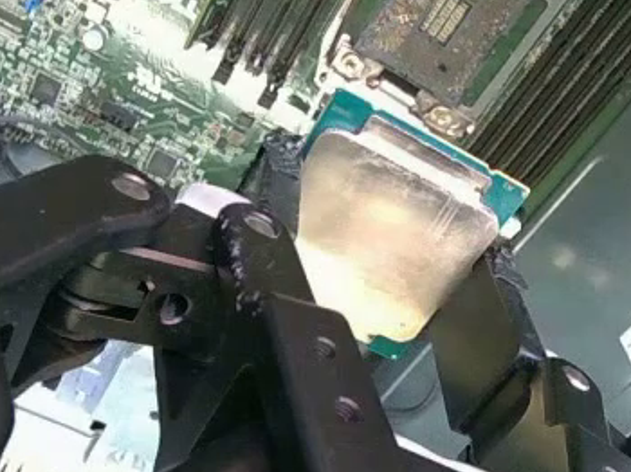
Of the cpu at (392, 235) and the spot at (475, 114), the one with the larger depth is the spot at (475, 114).
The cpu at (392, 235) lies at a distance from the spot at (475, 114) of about 0.184 m.
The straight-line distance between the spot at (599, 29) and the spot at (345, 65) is 0.104 m.
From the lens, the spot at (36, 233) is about 0.086 m away.
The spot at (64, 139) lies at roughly 0.329 m from the camera.
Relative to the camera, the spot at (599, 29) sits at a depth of 0.291 m.
